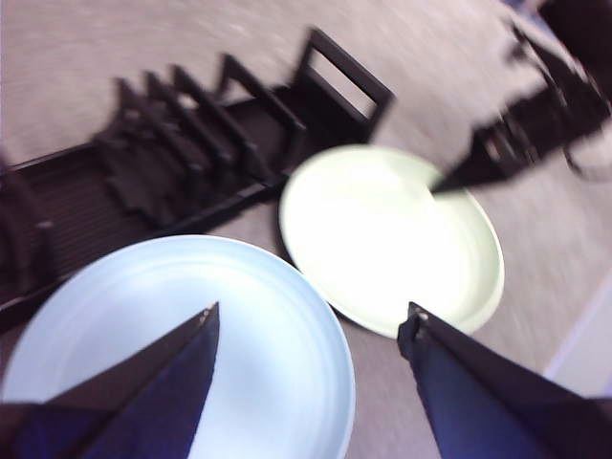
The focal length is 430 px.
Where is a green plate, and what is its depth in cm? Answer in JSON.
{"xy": [382, 240], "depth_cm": 39.7}
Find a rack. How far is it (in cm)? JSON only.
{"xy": [192, 143], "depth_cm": 31.5}
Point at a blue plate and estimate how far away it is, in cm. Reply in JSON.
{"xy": [144, 306], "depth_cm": 30.6}
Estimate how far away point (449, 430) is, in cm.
8.5
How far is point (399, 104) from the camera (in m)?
0.532
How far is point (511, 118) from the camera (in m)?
0.365
